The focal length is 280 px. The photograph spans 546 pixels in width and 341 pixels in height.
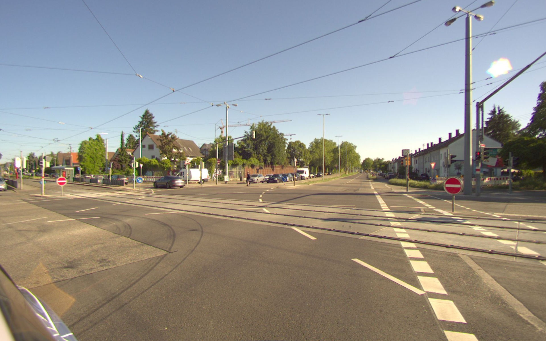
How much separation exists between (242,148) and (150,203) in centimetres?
5964

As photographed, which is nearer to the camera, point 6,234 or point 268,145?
point 6,234

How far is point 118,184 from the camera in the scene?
35803 mm

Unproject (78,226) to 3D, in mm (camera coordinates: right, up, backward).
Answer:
(-5803, -1689, -8674)

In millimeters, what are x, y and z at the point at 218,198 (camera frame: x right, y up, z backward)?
(-3354, -1869, -18788)

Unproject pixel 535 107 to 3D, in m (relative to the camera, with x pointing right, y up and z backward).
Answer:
(53.77, 12.23, -57.26)

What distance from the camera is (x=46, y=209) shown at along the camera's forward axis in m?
13.4

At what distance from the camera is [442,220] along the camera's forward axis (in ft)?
28.2

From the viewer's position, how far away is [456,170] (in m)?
54.6

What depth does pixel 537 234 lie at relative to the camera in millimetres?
6336

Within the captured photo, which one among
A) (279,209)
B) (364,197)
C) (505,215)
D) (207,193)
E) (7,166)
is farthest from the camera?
(7,166)

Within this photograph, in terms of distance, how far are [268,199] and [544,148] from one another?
27916 millimetres

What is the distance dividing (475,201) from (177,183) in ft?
83.0

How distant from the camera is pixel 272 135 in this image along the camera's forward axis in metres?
70.8

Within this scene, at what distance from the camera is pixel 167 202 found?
16.5 meters

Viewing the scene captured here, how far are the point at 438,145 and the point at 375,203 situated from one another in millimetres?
61902

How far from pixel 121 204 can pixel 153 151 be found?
60643 mm

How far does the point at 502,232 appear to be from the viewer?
21.8 feet

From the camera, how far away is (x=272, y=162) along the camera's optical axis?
71.7m

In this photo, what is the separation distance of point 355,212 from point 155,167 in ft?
161

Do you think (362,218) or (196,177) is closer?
(362,218)

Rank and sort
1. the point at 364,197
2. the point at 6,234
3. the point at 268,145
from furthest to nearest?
the point at 268,145, the point at 364,197, the point at 6,234

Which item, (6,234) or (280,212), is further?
(280,212)
